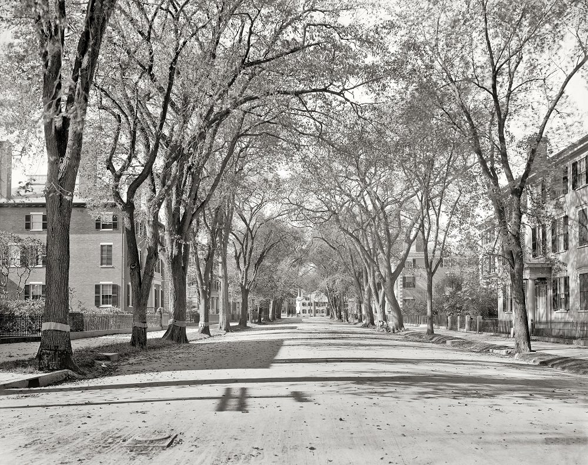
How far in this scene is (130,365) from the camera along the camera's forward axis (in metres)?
16.7

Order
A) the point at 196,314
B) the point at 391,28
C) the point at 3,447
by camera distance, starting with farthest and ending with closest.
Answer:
1. the point at 196,314
2. the point at 391,28
3. the point at 3,447

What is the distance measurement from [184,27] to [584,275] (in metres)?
24.3

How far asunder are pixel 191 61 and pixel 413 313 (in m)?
52.5

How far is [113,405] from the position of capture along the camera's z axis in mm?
8984

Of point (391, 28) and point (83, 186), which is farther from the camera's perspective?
point (83, 186)

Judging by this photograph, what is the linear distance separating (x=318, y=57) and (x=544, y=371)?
11.1m

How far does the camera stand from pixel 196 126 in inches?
757

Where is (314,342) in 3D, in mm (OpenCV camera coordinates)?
(902, 4877, 27547)

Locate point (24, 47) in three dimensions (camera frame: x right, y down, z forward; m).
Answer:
(-6.63, -4.55, 15.24)

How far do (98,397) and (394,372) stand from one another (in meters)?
6.48

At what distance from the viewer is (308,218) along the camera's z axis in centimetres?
4234

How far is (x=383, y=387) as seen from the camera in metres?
10.9

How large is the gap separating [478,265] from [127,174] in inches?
575

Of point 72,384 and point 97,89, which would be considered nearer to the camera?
point 72,384

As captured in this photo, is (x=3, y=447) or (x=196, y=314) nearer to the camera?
(x=3, y=447)

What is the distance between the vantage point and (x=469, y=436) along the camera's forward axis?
22.4 ft

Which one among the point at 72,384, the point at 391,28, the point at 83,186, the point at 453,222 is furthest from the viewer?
the point at 453,222

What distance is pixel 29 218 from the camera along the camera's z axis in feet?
156

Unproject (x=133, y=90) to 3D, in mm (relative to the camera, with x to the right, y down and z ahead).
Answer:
(-5306, -4666, 20438)

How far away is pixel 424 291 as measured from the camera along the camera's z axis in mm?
77688

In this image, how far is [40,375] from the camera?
39.5 ft

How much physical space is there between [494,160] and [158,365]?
13154mm
